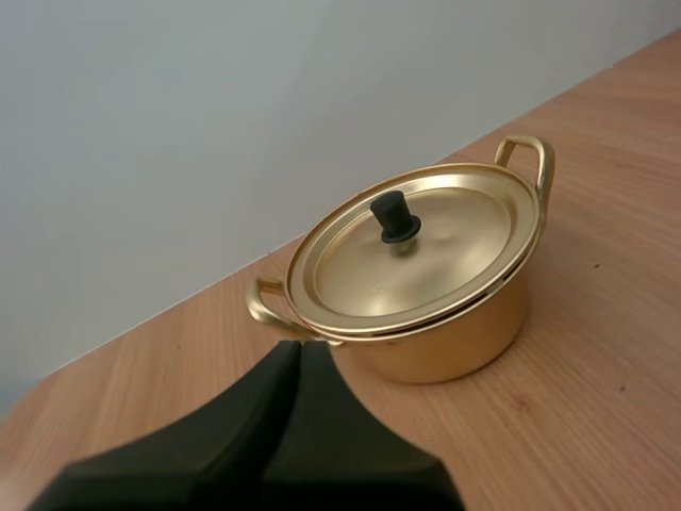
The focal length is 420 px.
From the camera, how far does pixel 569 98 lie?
1.625 feet

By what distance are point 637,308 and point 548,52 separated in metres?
0.375

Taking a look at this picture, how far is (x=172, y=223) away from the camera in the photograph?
0.451m

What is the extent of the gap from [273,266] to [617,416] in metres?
0.350

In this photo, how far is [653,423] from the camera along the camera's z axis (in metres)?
0.191

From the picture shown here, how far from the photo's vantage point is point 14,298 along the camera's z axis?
43.6 centimetres

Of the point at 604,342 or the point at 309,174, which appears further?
the point at 309,174

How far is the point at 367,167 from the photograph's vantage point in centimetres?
48.9

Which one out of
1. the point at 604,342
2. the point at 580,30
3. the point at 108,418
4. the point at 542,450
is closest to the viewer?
the point at 542,450

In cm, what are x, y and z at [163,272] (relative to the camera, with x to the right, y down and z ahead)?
(-21.1, 2.0, 47.2)

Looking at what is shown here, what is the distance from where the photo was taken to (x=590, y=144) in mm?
399

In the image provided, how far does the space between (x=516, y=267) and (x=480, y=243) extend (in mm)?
32

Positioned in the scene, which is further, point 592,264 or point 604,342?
point 592,264

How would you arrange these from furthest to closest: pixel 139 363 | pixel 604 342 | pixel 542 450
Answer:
pixel 139 363 → pixel 604 342 → pixel 542 450

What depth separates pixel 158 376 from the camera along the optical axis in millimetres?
389

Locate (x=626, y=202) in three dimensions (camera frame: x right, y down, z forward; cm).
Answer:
(21.4, -4.0, 31.5)

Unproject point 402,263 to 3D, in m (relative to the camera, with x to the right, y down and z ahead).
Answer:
(0.032, 0.005, 0.246)

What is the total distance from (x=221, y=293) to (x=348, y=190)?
18.9 centimetres

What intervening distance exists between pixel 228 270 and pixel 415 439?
1.080 feet

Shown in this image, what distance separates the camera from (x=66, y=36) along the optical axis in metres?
0.353

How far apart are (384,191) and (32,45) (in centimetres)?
32.4

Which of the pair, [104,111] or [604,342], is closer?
[604,342]

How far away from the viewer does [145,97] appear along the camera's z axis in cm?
39.1
